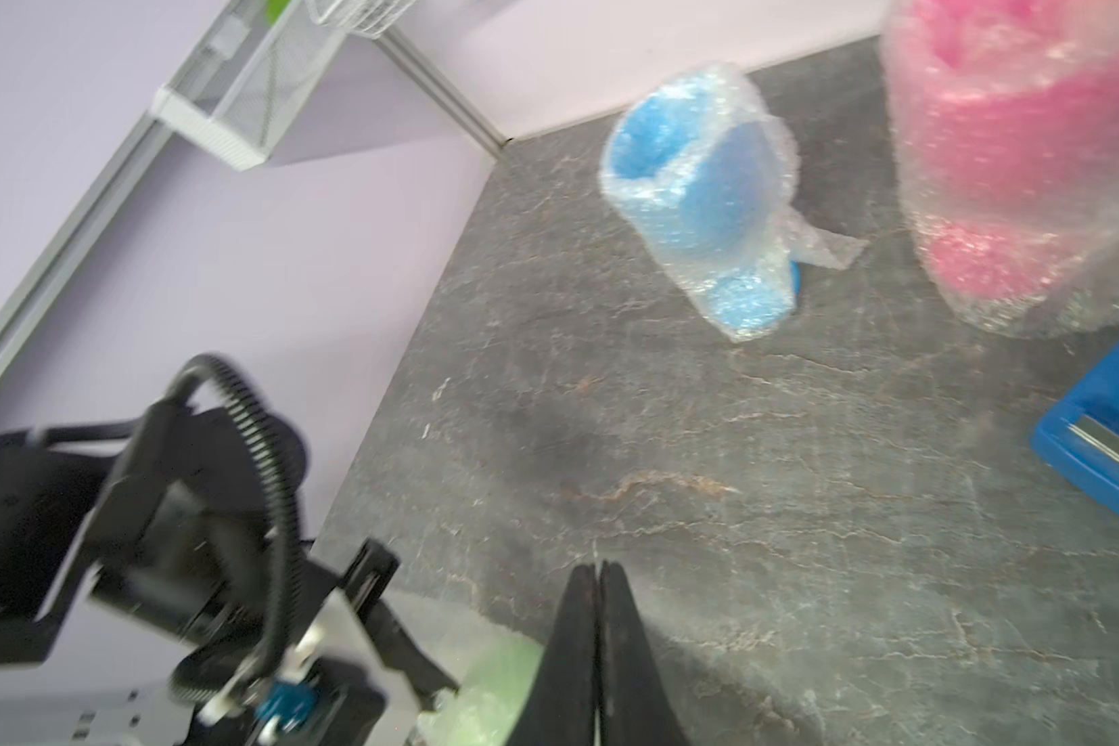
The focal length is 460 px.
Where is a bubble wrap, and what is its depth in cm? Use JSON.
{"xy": [698, 158], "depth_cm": 23.6}
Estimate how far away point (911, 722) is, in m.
0.23
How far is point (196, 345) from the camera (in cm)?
59.9
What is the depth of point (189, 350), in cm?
59.6
